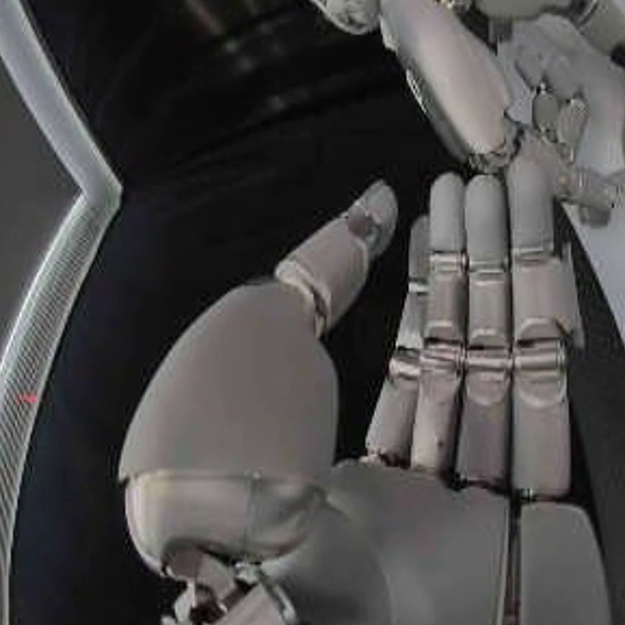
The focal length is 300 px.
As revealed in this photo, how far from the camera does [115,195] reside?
4.710ft

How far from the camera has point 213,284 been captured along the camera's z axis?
99.5 cm

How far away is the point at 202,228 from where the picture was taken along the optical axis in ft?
3.81

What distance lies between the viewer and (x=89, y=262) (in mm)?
1253

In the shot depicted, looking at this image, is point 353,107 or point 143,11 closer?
point 143,11

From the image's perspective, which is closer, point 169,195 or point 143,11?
point 143,11

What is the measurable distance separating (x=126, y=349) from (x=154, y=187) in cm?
84.0

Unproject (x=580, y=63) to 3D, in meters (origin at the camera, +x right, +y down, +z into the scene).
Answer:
(0.197, -0.151, 0.132)

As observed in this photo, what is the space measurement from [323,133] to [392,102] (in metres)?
0.36

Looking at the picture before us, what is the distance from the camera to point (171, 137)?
4.472 ft

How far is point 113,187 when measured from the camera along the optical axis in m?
1.41

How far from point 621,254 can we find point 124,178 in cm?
198.0

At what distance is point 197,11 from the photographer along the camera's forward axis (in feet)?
3.09

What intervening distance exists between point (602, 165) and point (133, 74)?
163.3 centimetres

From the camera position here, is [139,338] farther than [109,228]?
No

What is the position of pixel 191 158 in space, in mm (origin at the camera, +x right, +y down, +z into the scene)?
(-668, -649, 1468)

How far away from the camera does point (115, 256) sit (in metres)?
1.28

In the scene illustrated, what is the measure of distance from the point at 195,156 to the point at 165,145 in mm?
174

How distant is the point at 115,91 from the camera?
1127 millimetres

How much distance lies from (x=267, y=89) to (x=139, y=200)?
843 millimetres

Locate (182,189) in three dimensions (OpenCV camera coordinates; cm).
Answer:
(-65.1, -47.6, 136.3)
